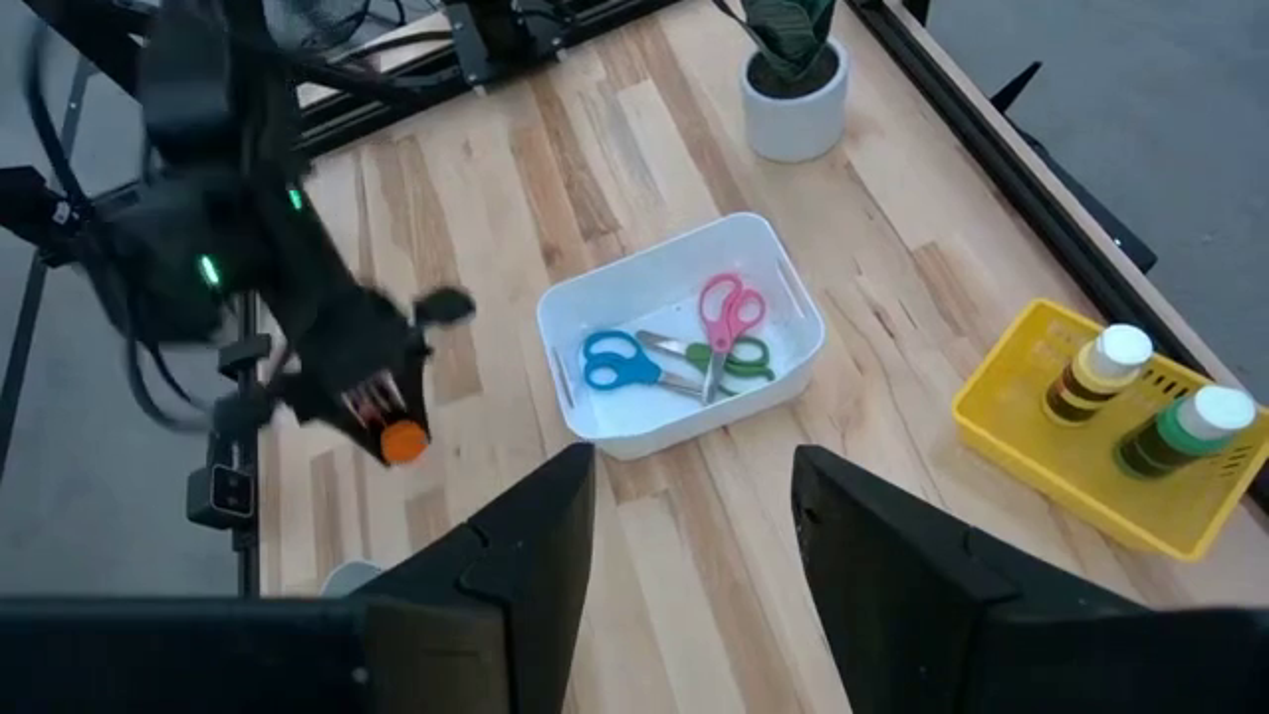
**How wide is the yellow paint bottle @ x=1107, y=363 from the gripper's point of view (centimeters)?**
3.4 centimeters.

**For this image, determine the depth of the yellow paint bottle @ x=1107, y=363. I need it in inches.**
15.1 inches.

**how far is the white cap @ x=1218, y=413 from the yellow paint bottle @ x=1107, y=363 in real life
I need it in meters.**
0.057 meters.

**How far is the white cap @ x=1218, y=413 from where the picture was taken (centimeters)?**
35.4 centimeters.

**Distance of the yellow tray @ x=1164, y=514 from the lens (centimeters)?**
42.2 centimeters.

